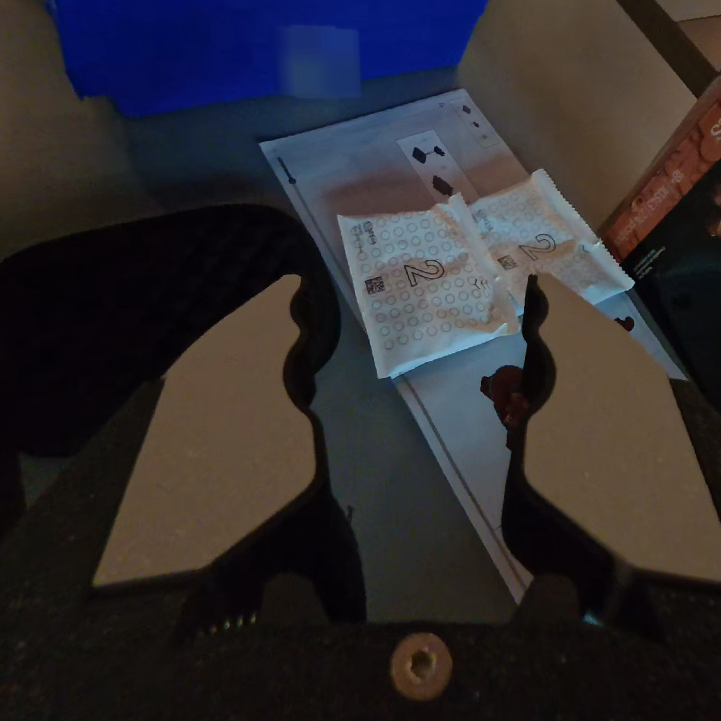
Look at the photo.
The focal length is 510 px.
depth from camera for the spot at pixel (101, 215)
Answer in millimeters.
335 millimeters
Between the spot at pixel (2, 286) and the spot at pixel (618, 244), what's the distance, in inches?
14.9 inches
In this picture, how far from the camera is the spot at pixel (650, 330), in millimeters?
323 millimeters
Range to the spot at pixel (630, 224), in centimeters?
31.9 centimeters
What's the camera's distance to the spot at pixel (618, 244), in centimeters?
33.5 centimeters
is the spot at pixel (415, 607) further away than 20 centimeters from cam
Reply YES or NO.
YES
